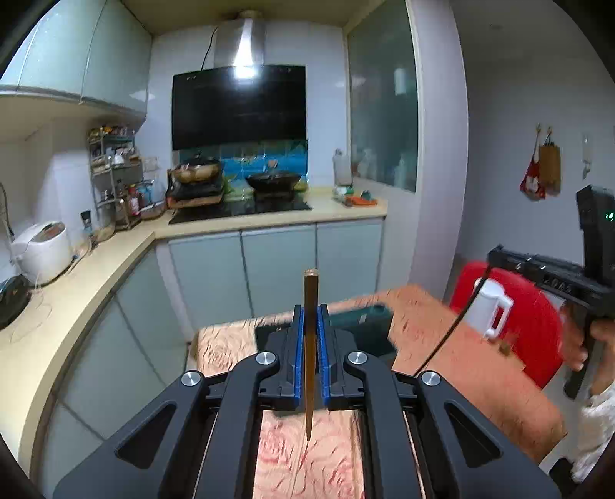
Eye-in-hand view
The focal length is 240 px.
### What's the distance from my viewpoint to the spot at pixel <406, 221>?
approx. 1050 mm

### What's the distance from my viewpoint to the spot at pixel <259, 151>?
approx. 1448 mm

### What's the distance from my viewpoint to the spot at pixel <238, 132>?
approx. 1269 mm

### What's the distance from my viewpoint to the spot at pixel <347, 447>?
approx. 279 mm

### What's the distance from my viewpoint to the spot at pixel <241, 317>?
approx. 1273 mm

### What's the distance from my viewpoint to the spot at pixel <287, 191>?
approx. 1336 mm

